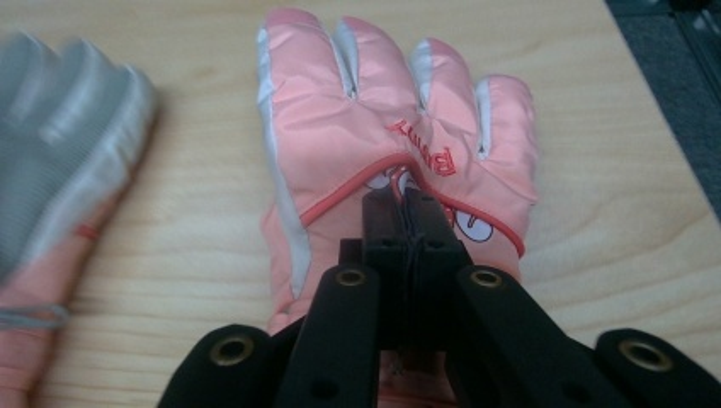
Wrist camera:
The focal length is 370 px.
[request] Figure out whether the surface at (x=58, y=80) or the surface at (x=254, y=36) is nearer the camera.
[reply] the surface at (x=58, y=80)
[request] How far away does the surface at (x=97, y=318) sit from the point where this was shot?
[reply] 0.15 m
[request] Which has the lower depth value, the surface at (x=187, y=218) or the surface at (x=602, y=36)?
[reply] the surface at (x=187, y=218)
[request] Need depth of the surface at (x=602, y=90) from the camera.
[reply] 0.18 m
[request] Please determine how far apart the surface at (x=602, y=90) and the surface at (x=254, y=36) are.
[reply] 0.19 m
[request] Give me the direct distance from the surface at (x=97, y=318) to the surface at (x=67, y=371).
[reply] 0.02 m
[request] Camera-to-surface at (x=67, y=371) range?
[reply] 0.14 m
